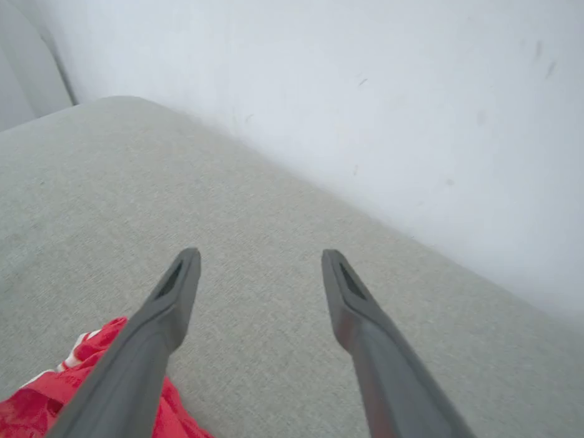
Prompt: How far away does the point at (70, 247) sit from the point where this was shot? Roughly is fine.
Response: I'd say 30 centimetres.

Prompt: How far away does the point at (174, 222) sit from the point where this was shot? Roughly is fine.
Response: I'd say 36 centimetres.

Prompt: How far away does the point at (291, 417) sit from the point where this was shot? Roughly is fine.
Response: I'd say 23 centimetres.

